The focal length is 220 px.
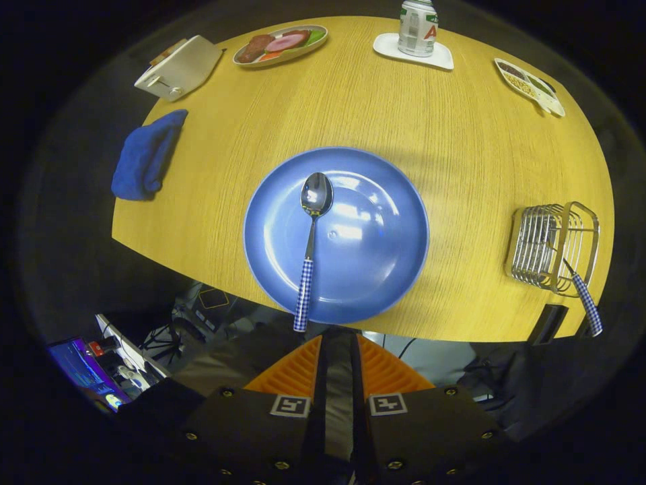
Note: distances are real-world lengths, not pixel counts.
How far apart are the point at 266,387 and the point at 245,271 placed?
0.233m

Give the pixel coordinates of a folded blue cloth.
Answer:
(147, 158)

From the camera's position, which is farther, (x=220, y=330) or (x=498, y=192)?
(x=220, y=330)

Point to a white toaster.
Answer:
(178, 67)

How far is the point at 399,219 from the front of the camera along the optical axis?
0.234m

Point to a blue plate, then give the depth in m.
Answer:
(370, 242), 0.248 m

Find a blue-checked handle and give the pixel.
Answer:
(585, 300)

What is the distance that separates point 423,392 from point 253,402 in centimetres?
6.8

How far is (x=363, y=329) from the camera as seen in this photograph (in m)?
0.259

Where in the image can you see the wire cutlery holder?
(550, 246)

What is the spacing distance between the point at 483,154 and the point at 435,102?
10.8 cm

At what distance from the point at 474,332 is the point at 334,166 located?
0.309m

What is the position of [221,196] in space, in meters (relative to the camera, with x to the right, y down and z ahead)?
(-0.153, -0.079, 0.299)

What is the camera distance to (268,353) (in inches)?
14.24

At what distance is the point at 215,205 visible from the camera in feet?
0.992

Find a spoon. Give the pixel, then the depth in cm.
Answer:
(311,242), 25.3 cm

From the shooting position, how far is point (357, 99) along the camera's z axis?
245 millimetres

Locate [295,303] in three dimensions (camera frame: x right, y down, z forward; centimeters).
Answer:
(-3.4, 8.2, 25.0)

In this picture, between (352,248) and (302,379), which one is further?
(352,248)

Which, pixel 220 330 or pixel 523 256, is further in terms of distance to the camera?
pixel 220 330

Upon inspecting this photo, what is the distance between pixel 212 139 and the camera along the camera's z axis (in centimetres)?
30.2

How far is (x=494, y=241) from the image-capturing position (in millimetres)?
214

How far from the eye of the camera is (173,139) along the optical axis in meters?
0.310
